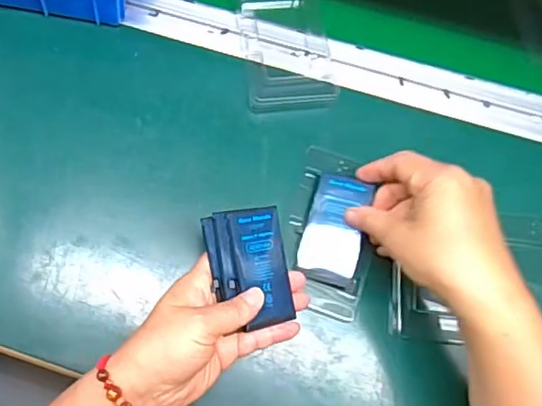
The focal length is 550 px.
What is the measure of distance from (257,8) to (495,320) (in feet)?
1.03

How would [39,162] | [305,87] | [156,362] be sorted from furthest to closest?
[305,87] > [39,162] > [156,362]

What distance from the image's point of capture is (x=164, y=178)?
1.471 feet

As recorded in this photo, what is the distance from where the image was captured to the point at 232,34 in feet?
1.65

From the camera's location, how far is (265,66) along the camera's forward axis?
1.557 ft

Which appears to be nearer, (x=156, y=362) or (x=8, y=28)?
(x=156, y=362)

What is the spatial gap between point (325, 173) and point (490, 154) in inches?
5.77

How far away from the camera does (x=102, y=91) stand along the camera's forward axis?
1.510 ft

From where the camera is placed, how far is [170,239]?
0.43m

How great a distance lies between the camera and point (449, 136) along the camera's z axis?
50.9cm

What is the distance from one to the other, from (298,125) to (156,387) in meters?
0.24

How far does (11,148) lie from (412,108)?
1.150 feet

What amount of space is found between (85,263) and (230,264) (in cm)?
12.1

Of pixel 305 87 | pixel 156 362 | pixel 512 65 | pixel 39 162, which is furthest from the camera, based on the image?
pixel 512 65

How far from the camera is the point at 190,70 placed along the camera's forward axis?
1.556ft

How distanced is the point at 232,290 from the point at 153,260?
0.08 metres

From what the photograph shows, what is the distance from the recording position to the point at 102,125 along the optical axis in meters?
0.45

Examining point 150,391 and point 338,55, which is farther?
point 338,55

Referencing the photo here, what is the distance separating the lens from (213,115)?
468 mm

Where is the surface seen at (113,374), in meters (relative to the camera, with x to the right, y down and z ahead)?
(-0.103, 0.113, 0.344)

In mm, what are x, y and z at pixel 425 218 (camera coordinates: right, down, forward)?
(97, 10, 390)

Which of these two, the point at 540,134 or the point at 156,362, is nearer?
the point at 156,362

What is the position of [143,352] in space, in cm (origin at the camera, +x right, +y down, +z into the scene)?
(-8.3, 9.7, 34.3)
